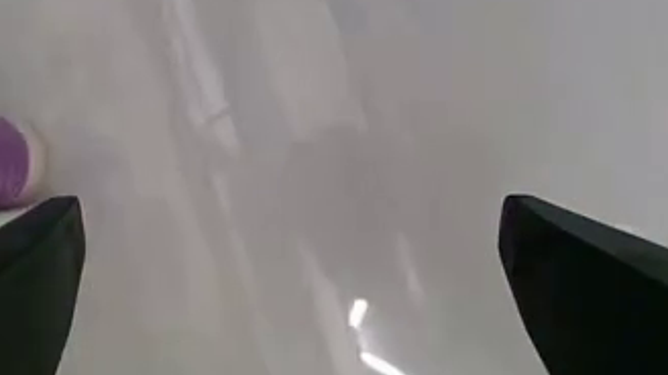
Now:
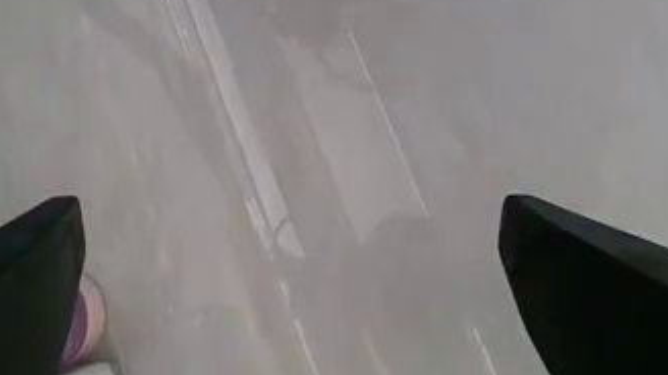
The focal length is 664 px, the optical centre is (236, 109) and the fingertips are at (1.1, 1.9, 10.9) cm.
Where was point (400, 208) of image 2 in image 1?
[341, 118]
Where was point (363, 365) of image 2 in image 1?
[294, 262]
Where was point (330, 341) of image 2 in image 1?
[264, 237]
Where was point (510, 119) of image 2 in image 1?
[455, 25]
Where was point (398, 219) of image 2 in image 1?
[339, 127]
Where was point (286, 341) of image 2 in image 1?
[217, 230]
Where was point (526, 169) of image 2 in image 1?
[467, 77]
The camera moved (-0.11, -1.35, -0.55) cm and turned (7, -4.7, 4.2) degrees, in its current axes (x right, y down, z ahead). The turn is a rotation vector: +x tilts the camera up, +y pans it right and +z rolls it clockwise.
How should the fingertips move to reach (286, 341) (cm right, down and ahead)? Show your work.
Match in image 1: (217, 230)
Lens distortion: small
With the camera's turn undone = (217, 230) rotated by (-7, 4.7, -4.2) degrees = (284, 315)
Parallax in y = 315 - 341 = -26 px
Pixels from centre = 315 - 109 = 206 px
Depth = (focal length · move down - pixels from centre · move ahead) / parallax = (664 · (-1.35) - 206 · (-0.55)) / (-26) = (-896.4 - (-113.3)) / (-26) = -783.1 / (-26) = 30.1 cm
Right of the camera = (x - centre x) · depth / focal length = (286 - 236) · 30.1 / 664 = 2.3 cm
Down from the camera = (y - centre y) · depth / focal length = (341 - 109) · 30.1 / 664 = 10.5 cm
Offset = (right, down, depth) - fingertips = (2.3, 10.5, 30.1) - (1.1, 1.9, 10.9) = (1.2, 8.6, 19.2) cm
Between the fingers? no
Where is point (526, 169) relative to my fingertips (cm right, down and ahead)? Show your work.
Match in image 1: (467, 77)
Lens distortion: small
With the camera's turn undone = (467, 77) rotated by (-7, 4.7, -4.2) degrees = (530, 139)
Parallax in y = 139 - 169 = -30 px
Pixels from centre = 139 - 109 = 30 px
Depth = (focal length · move down - pixels from centre · move ahead) / parallax = (664 · (-1.35) - 30 · (-0.55)) / (-30) = (-896.4 - (-16.5)) / (-30) = -879.9 / (-30) = 29.3 cm
Right of the camera = (x - centre x) · depth / focal length = (526 - 236) · 29.3 / 664 = 12.8 cm
Down from the camera = (y - centre y) · depth / focal length = (169 - 109) · 29.3 / 664 = 2.6 cm
Offset = (right, down, depth) - fingertips = (12.8, 2.6, 29.3) - (1.1, 1.9, 10.9) = (11.7, 0.7, 18.4) cm
Between the fingers? no
